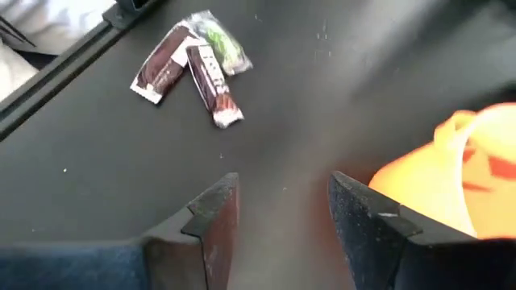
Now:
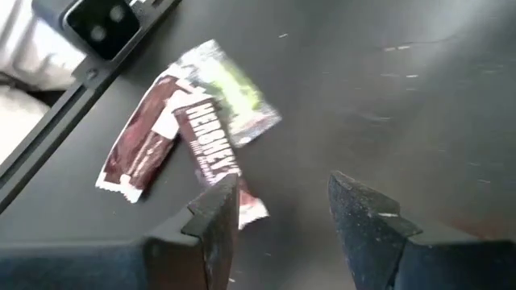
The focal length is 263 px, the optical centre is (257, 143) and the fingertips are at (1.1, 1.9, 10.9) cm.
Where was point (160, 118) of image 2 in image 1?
[177, 51]
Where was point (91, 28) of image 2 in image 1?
out of view
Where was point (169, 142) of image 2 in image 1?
[181, 68]
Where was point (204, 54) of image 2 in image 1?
[206, 17]
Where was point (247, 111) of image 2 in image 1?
[233, 56]
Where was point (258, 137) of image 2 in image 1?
[238, 74]
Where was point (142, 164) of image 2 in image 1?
[162, 79]
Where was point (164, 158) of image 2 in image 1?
[175, 79]
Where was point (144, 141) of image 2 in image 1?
[165, 64]
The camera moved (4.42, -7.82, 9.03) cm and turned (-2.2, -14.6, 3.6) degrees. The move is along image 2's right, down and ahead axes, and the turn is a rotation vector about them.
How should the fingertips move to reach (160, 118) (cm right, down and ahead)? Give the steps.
Same point in image 1: (177, 51)
Lens distortion: small
Without the rotation = (177, 51) rotated by (2.2, 14.6, -3.6) degrees = (240, 47)
Disparity in x = 240 - 160 = 80 px
Pixels from centre = 240 - 257 = -17 px
Depth = (focal length * move right - pixels from centre * move ahead) / disparity = (263 * 4.42 - (-17) * 9.03) / 80 = (1162.46 - (-153.51)) / 80 = 1315.97 / 80 = 16.4 cm
Right of the camera = (x - centre x) * depth / focal length = (160 - 257) * 16.4 / 263 = -6.0 cm
Down from the camera = (y - centre y) * depth / focal length = (118 - 143) * 16.4 / 263 = -1.6 cm
Offset = (right, down, depth) - fingertips = (-6.0, -1.6, 16.4) - (1.1, 1.9, 10.9) = (-7.1, -3.5, 5.5) cm
Between the fingers? no
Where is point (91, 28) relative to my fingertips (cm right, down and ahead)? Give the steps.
Same point in image 1: out of view, so can't triangulate
Depth ~ 15.6 cm
Right of the camera = (x - centre x) * depth / focal length = (91 - 257) * 15.6 / 263 = -9.8 cm
Down from the camera = (y - centre y) * depth / focal length = (28 - 143) * 15.6 / 263 = -6.8 cm
Offset = (right, down, depth) - fingertips = (-9.8, -6.8, 15.6) - (1.1, 1.9, 10.9) = (-10.9, -8.7, 4.7) cm
Between the fingers? no
